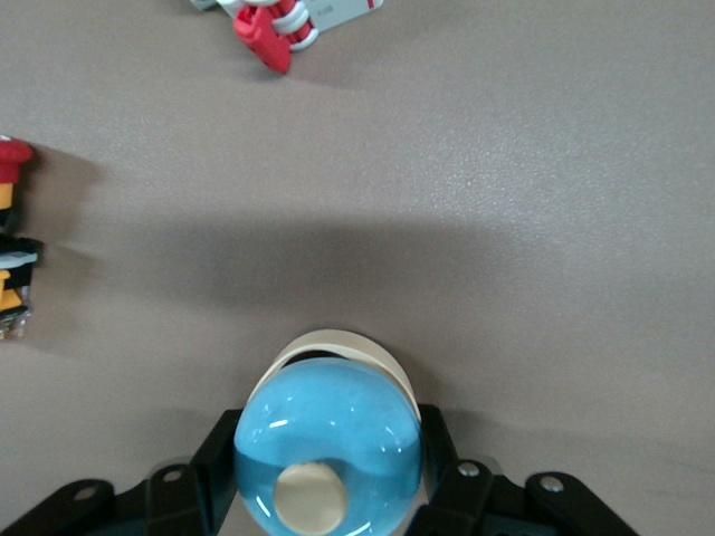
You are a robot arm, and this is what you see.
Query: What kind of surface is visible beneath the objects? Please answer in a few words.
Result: A plain, greyish-beige, slightly glossy surface.
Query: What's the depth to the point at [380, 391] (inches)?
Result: about 5.1 inches
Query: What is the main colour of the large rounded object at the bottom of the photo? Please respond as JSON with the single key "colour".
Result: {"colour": "light blue"}
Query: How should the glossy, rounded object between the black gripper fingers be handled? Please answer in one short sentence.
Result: It should be held firmly but gently from both sides, as its smooth, curved surface may slip.
